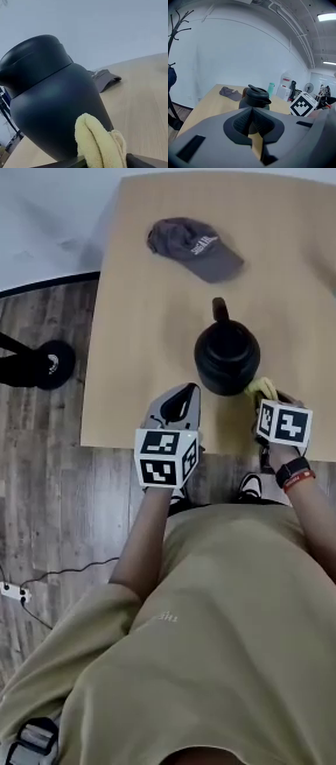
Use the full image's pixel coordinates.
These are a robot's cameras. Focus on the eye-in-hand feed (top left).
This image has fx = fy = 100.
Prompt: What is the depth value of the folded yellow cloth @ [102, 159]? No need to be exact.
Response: About 3 inches

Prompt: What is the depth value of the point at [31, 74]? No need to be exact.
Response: About 4 inches

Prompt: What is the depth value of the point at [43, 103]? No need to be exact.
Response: About 4 inches

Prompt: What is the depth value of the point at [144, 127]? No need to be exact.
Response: About 7 inches

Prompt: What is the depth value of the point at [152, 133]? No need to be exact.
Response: About 6 inches

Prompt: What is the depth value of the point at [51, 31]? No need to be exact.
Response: About 42 inches

